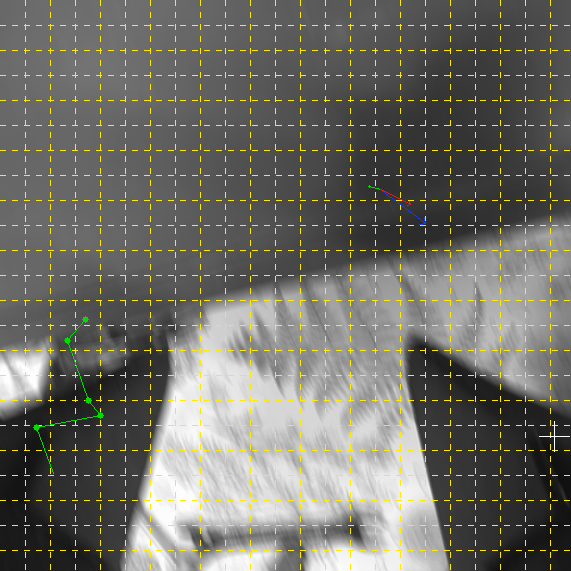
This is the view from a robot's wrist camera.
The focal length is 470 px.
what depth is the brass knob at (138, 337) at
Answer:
5.6 in.
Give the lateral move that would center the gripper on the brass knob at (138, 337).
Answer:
1.8 in left.
